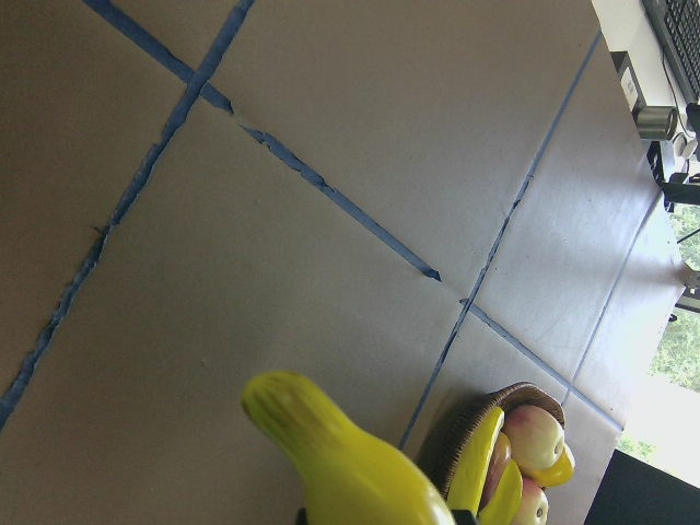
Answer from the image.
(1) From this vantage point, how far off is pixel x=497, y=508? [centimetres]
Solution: 60.4 centimetres.
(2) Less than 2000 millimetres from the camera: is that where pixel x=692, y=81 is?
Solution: Yes.
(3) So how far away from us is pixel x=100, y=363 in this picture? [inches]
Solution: 12.7 inches.
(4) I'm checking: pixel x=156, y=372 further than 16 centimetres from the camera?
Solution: Yes.
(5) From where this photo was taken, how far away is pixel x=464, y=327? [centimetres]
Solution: 59.9 centimetres.
